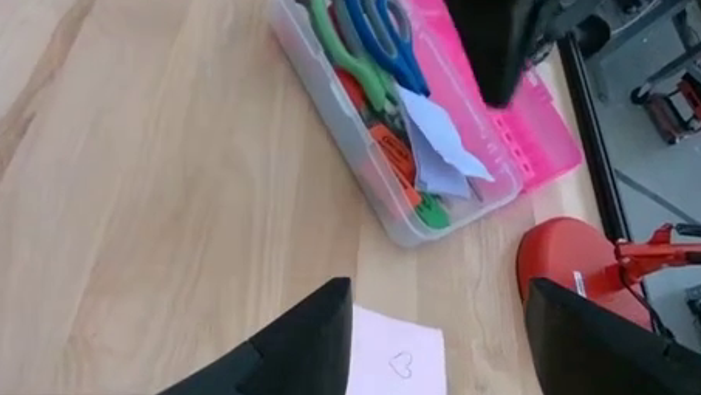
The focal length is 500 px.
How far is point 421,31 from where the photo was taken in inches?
16.35

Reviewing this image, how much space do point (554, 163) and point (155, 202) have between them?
0.367m

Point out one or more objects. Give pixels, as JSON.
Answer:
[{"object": "clear box", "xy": [358, 132]}]

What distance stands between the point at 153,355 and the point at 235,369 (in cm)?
18.7

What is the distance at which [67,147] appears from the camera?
0.254 m

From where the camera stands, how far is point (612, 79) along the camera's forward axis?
3129mm

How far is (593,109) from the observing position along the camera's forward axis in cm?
58.9

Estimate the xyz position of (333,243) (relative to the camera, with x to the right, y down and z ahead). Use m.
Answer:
(-0.010, 0.029, 0.313)

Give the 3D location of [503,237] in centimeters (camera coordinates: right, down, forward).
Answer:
(12.9, 3.4, 41.0)

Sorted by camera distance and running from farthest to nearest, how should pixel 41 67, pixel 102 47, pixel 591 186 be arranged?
pixel 591 186, pixel 102 47, pixel 41 67

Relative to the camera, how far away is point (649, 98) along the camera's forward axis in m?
3.189

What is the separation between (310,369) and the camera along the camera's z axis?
2.82 inches

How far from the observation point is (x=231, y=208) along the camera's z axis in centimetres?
28.7

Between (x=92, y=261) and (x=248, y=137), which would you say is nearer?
(x=92, y=261)

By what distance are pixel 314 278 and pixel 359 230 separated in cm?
5.1

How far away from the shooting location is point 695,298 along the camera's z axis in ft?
7.806

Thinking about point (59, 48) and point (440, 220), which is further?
point (440, 220)

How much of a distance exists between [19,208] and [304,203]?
0.144 metres
